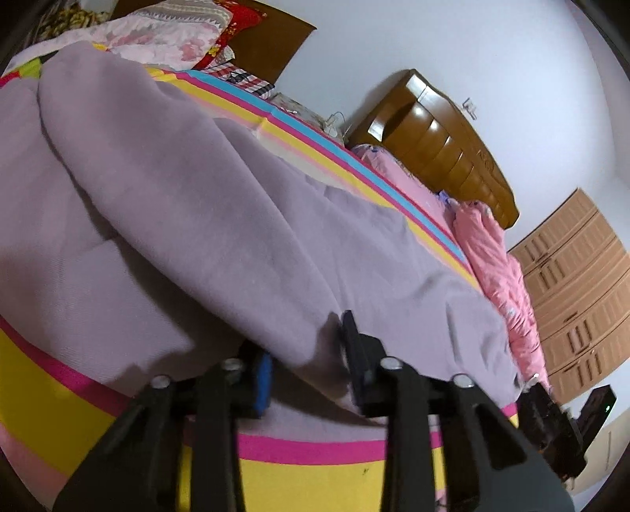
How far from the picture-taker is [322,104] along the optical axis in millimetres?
1304

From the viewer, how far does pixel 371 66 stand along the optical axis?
1096mm

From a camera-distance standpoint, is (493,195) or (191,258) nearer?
(191,258)

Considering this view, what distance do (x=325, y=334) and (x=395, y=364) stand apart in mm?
40

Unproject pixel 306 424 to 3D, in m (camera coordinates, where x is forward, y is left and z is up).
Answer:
(0.108, 0.004, -0.086)

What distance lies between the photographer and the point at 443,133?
1.28 meters

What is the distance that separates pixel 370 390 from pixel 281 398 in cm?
6.0

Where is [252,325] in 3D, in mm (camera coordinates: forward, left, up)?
(95, 25, -26)

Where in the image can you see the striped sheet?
(59, 401)

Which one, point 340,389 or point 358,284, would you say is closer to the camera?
point 340,389

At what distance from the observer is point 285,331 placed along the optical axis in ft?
0.33

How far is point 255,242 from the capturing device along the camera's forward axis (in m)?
0.11

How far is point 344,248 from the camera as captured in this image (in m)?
0.20

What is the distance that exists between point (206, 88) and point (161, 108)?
25.6 cm

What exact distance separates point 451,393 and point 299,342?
0.07 metres

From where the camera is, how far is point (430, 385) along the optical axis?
0.232 ft

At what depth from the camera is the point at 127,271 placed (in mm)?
95

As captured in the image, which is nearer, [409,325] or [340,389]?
[340,389]
